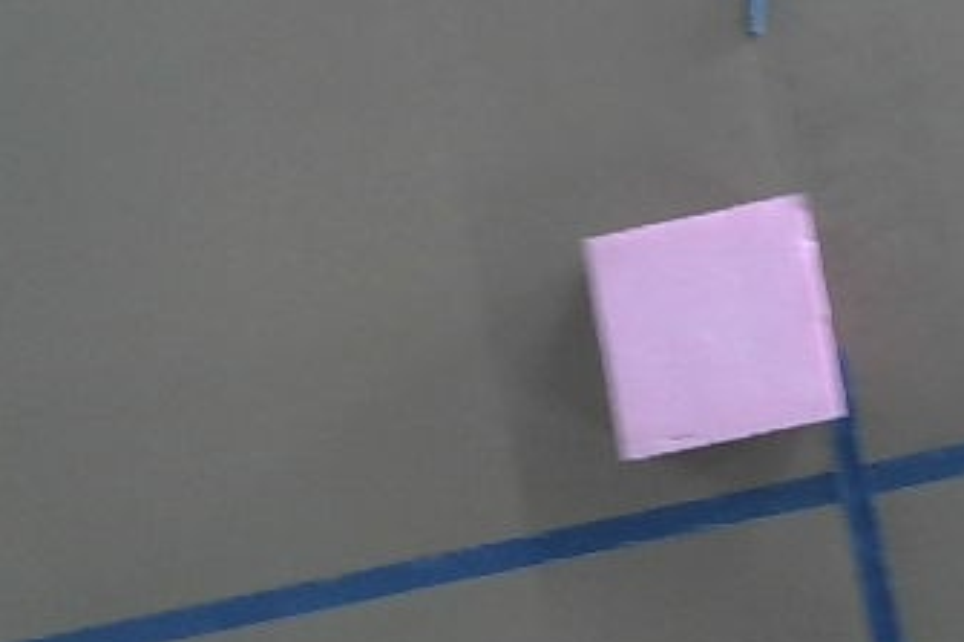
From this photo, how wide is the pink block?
2.5 inches.

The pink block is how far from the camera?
14.3 inches.

